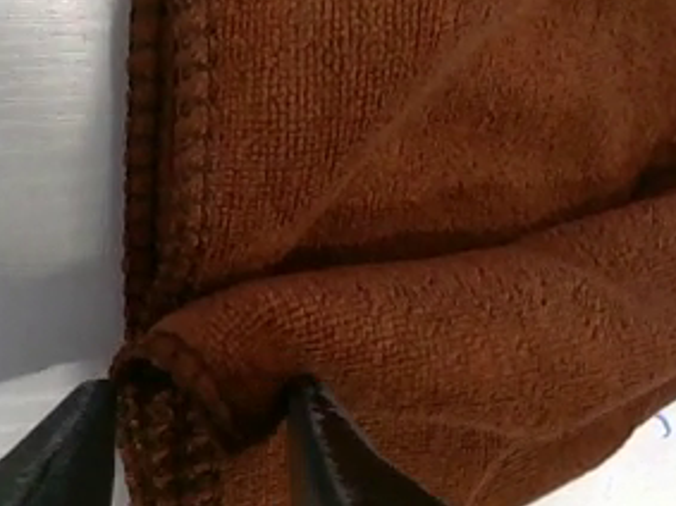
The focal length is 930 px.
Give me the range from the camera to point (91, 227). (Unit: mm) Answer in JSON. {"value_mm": 143}
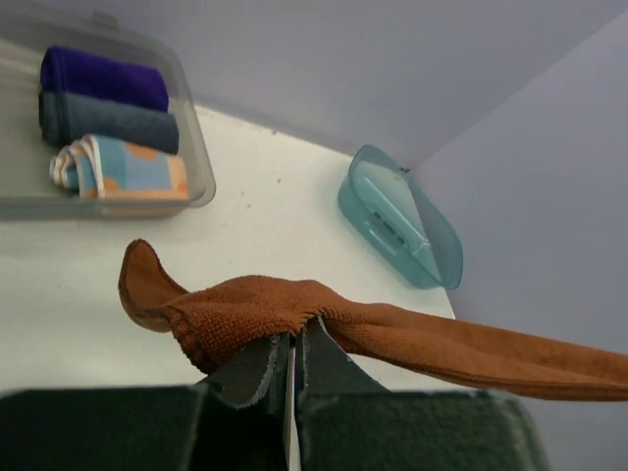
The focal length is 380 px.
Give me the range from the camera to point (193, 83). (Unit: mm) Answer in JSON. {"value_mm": 691}
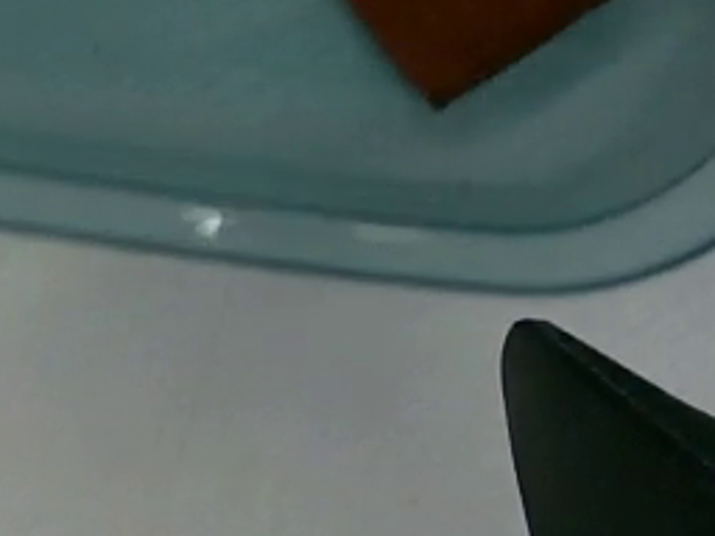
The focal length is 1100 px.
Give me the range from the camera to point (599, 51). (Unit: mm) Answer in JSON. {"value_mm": 316}
